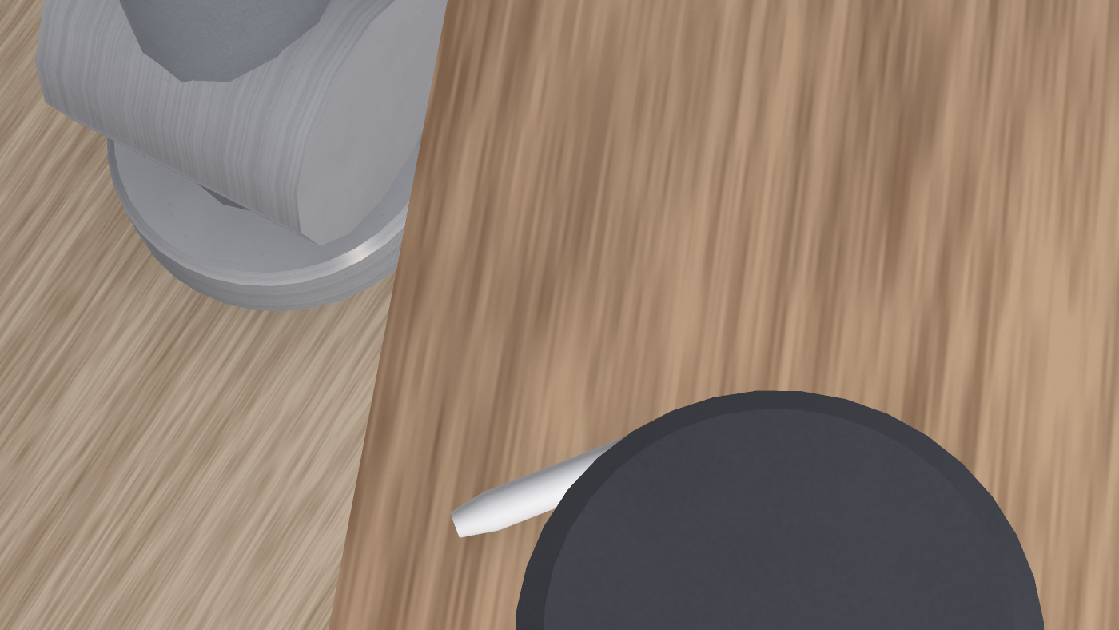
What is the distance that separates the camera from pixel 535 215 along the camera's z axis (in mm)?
449

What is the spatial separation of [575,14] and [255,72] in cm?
40.4

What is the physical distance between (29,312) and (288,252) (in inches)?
4.74

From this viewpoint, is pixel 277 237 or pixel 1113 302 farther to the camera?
pixel 277 237

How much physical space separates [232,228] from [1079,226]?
1.827ft

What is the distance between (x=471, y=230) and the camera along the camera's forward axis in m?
0.449

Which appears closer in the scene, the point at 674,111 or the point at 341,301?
the point at 674,111

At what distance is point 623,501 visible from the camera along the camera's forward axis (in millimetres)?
298

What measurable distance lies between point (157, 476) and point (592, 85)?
528 millimetres

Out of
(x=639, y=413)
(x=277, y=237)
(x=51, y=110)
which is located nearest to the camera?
(x=639, y=413)

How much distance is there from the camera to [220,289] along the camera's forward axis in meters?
0.953

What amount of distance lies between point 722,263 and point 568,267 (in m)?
0.029

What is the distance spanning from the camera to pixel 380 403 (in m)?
0.437

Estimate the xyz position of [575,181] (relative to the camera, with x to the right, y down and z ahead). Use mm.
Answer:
(3, -26, 451)

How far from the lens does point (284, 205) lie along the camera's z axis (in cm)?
87.0

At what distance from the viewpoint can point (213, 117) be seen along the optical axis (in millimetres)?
861

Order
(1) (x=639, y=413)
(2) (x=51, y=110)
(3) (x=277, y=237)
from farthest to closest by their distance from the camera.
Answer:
(2) (x=51, y=110) > (3) (x=277, y=237) > (1) (x=639, y=413)

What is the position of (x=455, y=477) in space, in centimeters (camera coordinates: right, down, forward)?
(-1.9, 3.0, 43.0)

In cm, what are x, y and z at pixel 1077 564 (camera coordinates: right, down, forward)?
(9.1, 4.4, 41.5)

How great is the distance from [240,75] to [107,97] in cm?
6.0

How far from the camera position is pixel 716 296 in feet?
1.442

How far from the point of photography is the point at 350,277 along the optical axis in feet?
3.118
